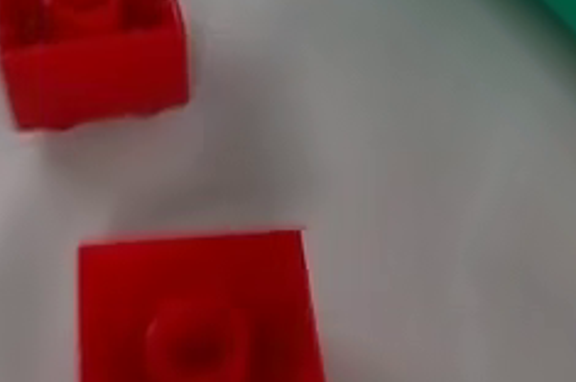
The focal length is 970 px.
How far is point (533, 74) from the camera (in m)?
0.19
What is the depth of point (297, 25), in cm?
20.0
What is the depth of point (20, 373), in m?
0.16
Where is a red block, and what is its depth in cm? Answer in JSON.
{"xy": [199, 361], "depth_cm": 13.2}
